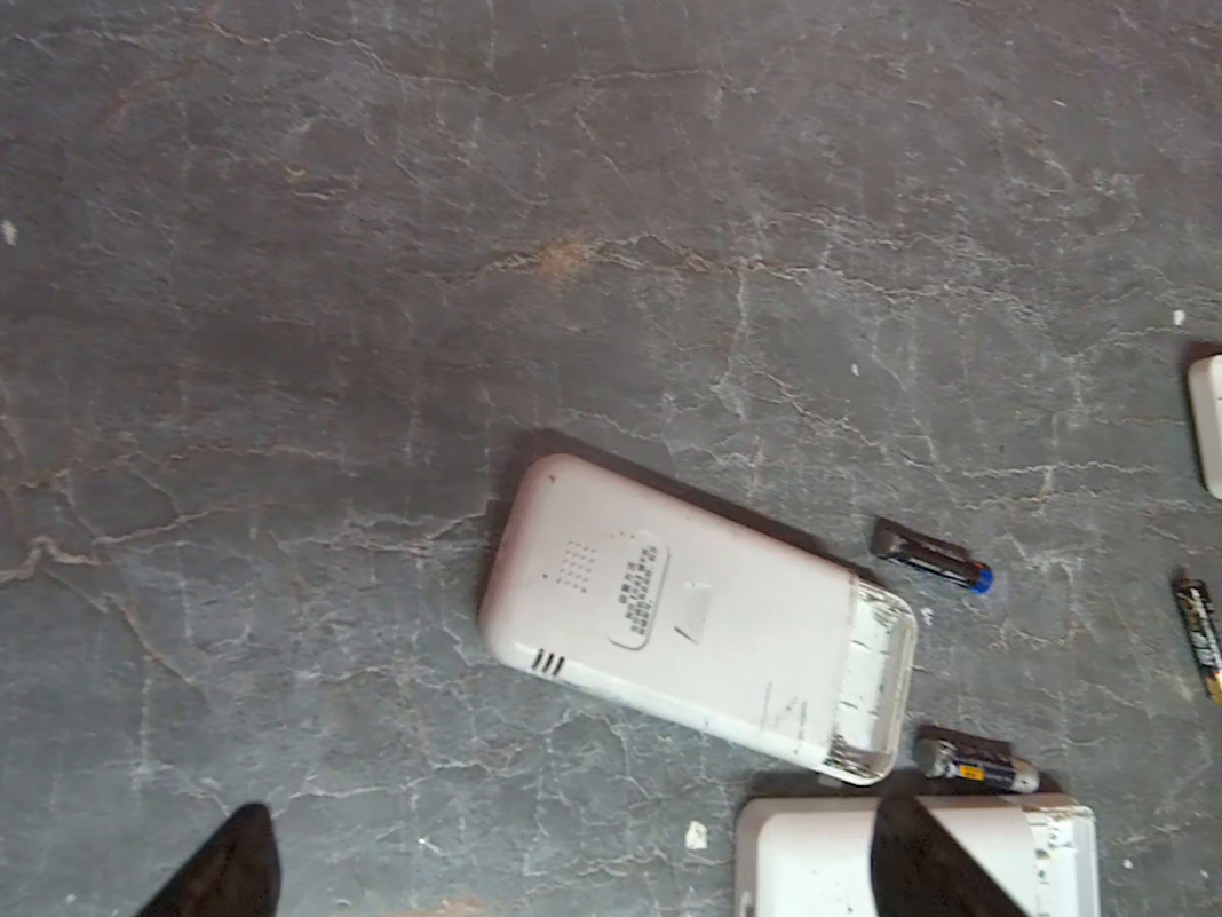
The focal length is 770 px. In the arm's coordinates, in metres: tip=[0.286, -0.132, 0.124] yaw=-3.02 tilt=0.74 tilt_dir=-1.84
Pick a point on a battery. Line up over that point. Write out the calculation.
Battery: at (1190, 592)
Spot straight below the gripper: (420, 703)
Error right in the picture: about 0.287 m
Error up in the picture: about 0.022 m
Picture right, in the arm's axes = (cos(yaw), sin(yaw)) = (cos(-3.02), sin(-3.02)) = (-0.993, -0.121)
Picture up, in the arm's axes = (-sin(yaw), cos(yaw)) = (0.121, -0.993)
Move = error right * picture right + error up * picture up = 0.287 * (-0.993, -0.121) + 0.022 * (0.121, -0.993) = (-0.282, -0.057) m
Target = tip + move = (0.286, -0.132) + (-0.282, -0.057) = (0.004, -0.189) m
Distance to move = sqrt((-0.282)^2 + (-0.057)^2) = 0.288 m
Lined up to begin with (within 0.02 m)? 0.288 >= 0.02, so no
